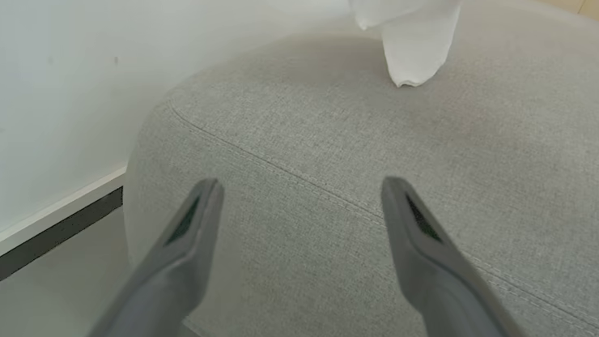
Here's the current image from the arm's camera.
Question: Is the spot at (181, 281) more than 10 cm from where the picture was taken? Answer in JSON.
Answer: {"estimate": false}

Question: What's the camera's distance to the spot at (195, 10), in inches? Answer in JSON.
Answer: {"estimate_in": 25.1}

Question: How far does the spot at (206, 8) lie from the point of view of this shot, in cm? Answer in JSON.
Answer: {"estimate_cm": 65.6}

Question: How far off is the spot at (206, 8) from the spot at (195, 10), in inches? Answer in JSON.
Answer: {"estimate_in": 1.0}

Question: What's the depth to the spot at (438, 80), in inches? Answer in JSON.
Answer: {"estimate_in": 15.5}

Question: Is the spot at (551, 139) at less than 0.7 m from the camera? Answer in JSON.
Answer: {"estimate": true}

